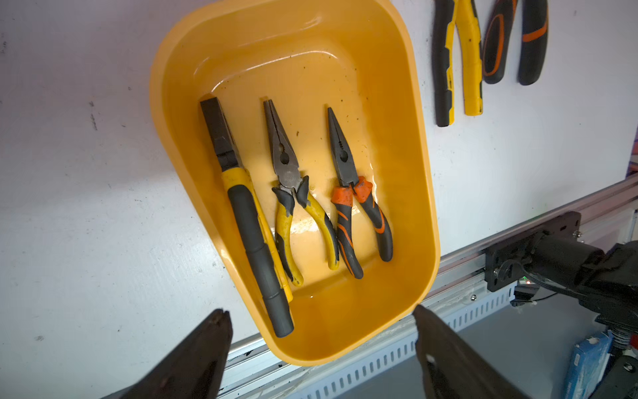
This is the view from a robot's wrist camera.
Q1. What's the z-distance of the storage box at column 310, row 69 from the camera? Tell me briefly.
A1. 19 cm.

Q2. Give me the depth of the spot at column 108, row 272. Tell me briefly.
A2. That's 18 cm.

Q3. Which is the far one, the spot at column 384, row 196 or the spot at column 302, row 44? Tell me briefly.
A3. My answer is the spot at column 384, row 196.

